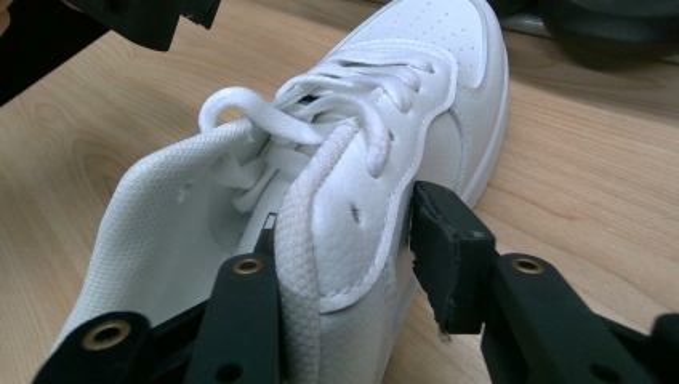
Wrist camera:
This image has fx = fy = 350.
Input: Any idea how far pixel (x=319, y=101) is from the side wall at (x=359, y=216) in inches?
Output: Looks like 1.9 inches.
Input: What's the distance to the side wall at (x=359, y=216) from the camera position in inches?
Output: Maybe 3.2 inches.
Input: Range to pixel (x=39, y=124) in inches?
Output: 12.2 inches, roughly.
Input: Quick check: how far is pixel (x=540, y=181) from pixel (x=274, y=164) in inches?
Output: 5.1 inches or so.
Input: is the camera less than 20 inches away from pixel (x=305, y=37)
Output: yes
